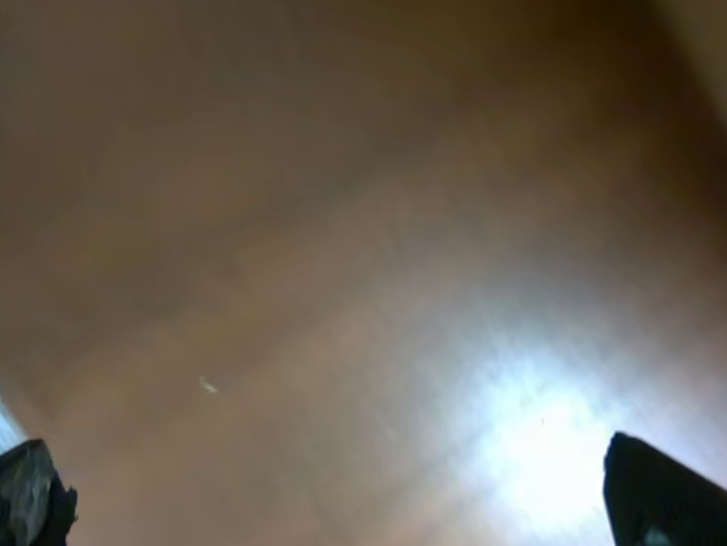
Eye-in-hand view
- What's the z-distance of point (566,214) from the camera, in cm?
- 41.3cm.
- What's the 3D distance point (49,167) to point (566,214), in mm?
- 367mm.
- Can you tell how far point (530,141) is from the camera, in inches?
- 16.0in.
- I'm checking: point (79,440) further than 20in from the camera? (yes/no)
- No.
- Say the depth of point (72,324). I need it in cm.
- 33.6cm.
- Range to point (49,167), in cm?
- 33.0cm.
